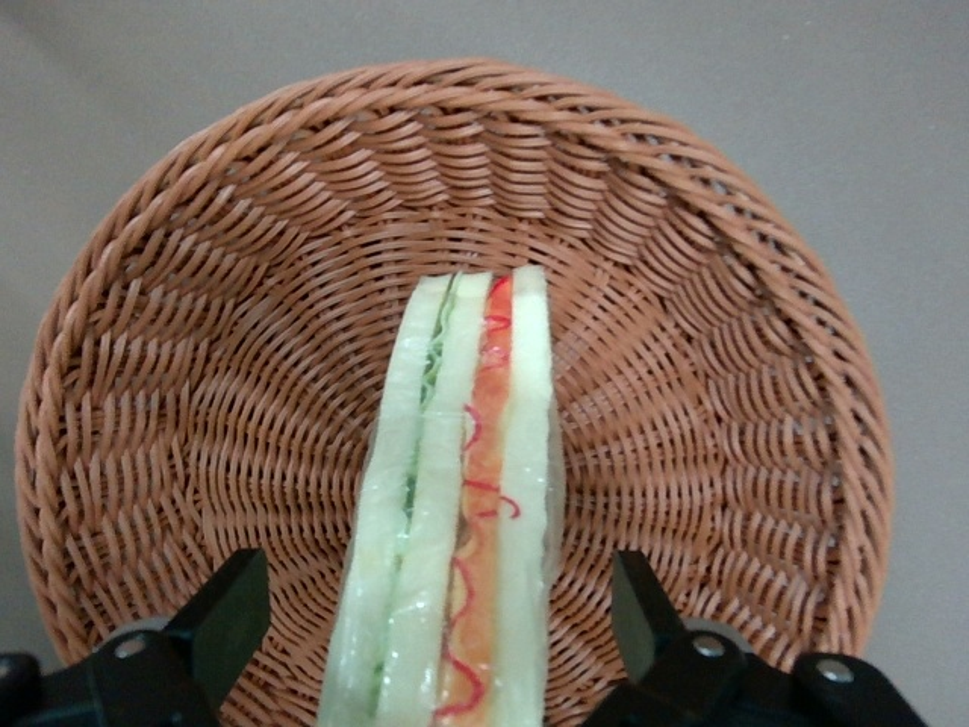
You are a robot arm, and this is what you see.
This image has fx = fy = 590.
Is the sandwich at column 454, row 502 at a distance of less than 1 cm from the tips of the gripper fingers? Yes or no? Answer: no
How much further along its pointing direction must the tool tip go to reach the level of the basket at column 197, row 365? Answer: 3.2 in
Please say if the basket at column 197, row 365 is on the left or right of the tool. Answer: left
